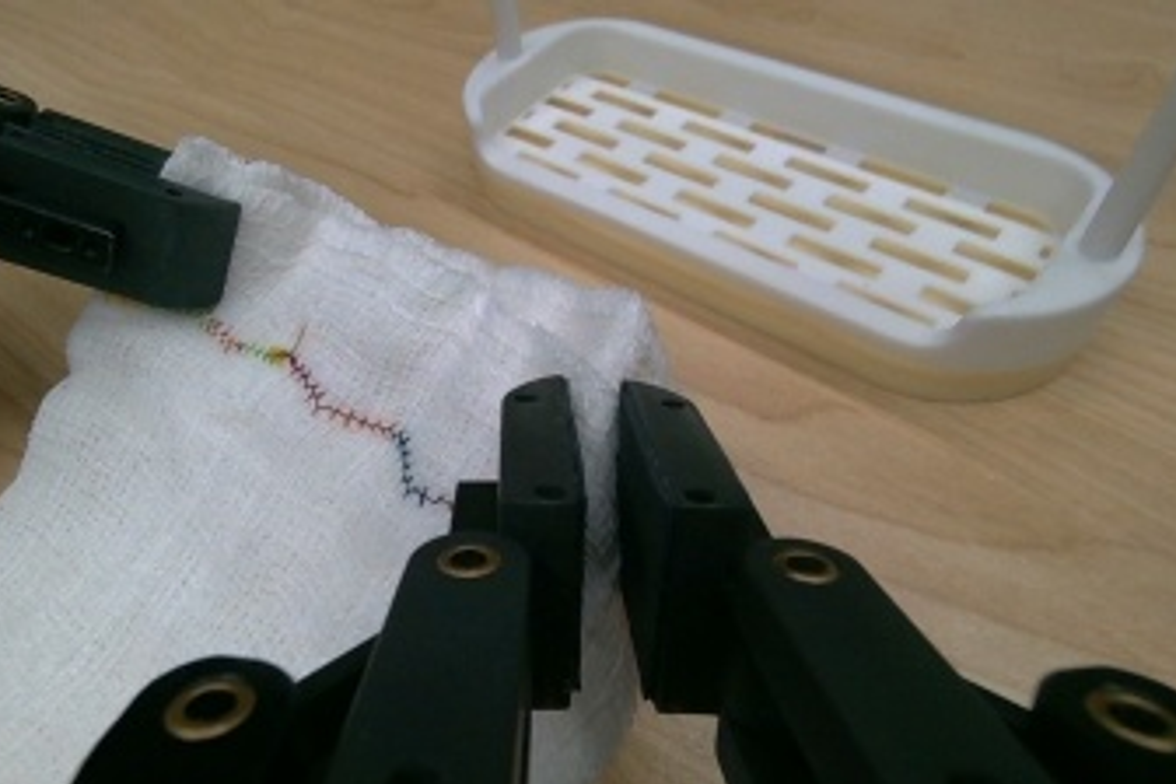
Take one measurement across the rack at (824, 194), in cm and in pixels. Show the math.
Real size ≈ 14.1 cm
Edge pixels: (505, 199), (1153, 199)
Size in the image = 1153 − 505 = 648 px
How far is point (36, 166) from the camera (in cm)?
12.9
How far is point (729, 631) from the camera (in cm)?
8.0
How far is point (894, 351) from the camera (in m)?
0.16
